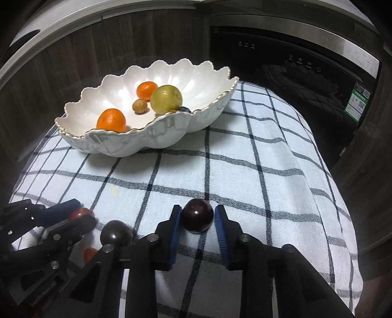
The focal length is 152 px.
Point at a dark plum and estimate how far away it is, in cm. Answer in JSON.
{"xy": [197, 218], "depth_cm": 10.7}
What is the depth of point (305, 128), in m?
0.211
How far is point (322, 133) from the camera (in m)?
0.288
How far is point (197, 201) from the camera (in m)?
0.115
